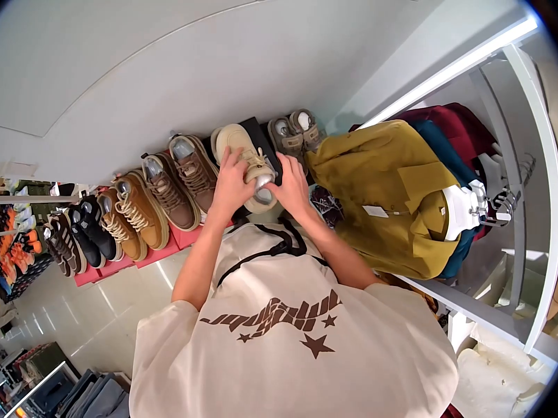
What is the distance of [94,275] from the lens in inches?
24.17

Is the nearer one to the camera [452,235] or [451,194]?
[451,194]

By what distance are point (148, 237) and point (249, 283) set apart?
1.428 feet

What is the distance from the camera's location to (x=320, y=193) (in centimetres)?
142.6

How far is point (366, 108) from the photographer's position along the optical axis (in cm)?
97.8

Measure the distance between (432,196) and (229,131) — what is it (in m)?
0.541

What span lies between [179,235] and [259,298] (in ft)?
1.417

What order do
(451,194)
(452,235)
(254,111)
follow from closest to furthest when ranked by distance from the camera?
1. (451,194)
2. (452,235)
3. (254,111)

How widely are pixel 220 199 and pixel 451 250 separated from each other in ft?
1.907

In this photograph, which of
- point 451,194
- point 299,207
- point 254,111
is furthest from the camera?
point 254,111

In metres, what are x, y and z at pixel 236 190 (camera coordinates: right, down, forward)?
(-0.094, -0.041, 0.472)

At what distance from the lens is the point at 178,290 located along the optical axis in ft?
1.363

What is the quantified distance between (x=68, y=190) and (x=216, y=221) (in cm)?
73.8

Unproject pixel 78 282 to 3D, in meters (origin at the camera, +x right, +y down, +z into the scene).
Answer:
(-0.917, 0.338, 0.624)

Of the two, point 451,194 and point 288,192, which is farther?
point 288,192

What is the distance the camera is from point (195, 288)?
424mm

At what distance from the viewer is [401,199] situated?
19.03 inches

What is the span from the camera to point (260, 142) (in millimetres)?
734

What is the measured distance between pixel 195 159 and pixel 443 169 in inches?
23.06

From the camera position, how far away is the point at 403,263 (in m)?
0.556

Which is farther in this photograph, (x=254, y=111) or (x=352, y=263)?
(x=254, y=111)

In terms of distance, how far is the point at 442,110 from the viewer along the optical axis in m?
0.399

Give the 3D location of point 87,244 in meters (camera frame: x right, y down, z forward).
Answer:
(-0.718, 0.132, 0.562)
